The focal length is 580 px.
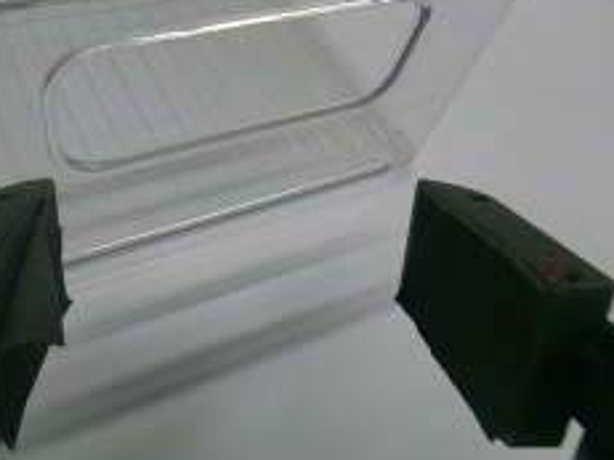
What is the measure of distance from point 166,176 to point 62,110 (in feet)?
0.135

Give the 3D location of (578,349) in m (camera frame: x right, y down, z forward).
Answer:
(0.036, 0.016, 0.084)

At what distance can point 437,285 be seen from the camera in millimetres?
105

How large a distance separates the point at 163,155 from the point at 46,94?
0.080 metres

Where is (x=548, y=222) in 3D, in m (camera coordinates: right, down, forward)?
(0.078, -0.002, 0.206)

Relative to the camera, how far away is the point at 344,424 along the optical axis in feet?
0.479

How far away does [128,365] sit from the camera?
5.41 inches

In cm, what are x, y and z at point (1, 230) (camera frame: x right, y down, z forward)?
(-4.5, 0.0, 7.9)

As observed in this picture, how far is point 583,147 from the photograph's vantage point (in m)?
0.233

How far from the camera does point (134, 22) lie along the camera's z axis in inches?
3.83

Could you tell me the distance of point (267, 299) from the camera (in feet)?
0.523

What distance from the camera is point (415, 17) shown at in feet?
0.493

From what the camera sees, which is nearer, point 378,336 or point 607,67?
point 378,336

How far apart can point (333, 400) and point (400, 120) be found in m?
0.085

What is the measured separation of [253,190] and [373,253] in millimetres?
41

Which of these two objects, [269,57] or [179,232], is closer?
[179,232]

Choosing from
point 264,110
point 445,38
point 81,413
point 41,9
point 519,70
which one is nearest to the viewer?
point 41,9

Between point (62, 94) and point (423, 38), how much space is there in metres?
0.111

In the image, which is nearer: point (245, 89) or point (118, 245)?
point (118, 245)

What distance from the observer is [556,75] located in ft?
0.840

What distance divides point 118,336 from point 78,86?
0.090 m

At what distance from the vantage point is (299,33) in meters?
0.229

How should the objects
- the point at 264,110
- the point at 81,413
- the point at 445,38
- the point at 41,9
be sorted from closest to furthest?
the point at 41,9 → the point at 81,413 → the point at 445,38 → the point at 264,110
